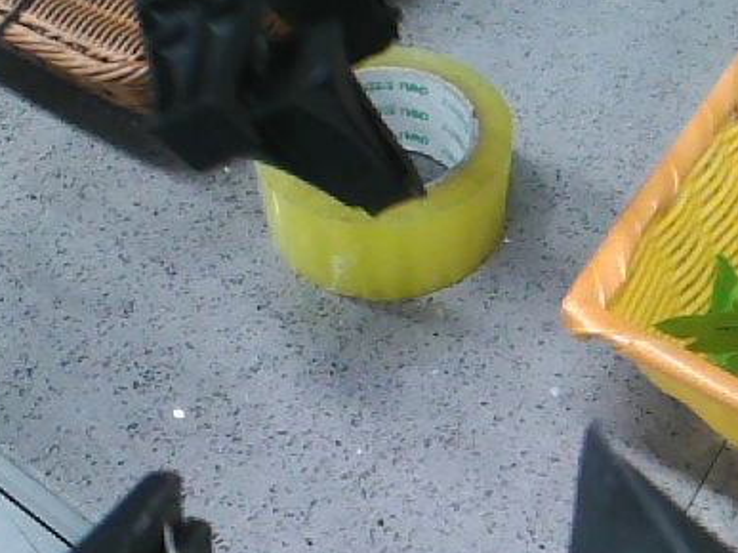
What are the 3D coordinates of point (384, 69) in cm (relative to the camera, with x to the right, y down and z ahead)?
(0.7, -9.3, 42.2)

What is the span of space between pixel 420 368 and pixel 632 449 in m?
0.086

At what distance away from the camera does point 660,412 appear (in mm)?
359

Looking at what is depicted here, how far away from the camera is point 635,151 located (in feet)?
1.473

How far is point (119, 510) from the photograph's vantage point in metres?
0.100

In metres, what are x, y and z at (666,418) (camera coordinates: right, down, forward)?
(0.112, 0.054, 0.357)

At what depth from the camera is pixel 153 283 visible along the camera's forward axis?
411 mm

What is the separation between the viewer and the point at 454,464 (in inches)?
13.74

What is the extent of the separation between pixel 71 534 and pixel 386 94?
0.230 m

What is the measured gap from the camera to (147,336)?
0.392m

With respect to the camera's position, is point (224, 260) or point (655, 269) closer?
point (655, 269)

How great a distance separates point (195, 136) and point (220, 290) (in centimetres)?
16.7

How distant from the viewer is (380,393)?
0.370 m

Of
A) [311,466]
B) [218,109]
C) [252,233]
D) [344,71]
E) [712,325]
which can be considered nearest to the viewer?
[218,109]

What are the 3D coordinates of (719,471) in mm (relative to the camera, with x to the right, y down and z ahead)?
(127, 71, 342)

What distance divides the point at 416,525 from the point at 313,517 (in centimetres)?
3.7

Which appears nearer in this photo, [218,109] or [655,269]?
[218,109]

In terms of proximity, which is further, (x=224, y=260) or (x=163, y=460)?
(x=224, y=260)

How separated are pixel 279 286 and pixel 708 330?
0.177 m

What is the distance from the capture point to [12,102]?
1.616 ft

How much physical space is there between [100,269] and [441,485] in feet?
0.595

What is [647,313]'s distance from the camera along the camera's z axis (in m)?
0.321

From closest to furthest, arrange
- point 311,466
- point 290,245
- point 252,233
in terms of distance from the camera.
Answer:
point 311,466 → point 290,245 → point 252,233
